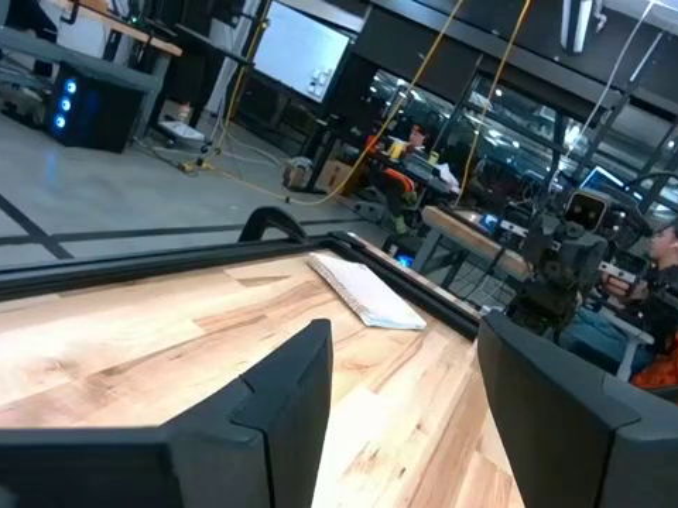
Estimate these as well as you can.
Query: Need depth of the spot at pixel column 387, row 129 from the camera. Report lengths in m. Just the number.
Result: 4.41
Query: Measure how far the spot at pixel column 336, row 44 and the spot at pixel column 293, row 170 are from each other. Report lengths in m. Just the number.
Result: 1.34
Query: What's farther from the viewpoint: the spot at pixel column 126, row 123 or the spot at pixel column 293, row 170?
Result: spot at pixel column 293, row 170
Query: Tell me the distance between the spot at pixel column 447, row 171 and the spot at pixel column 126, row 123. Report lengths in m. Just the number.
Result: 2.64
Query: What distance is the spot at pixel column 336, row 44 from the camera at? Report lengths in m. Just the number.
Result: 4.58
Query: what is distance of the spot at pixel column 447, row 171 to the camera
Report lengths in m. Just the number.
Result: 4.14
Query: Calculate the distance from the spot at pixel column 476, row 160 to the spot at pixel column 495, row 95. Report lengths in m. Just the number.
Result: 0.61
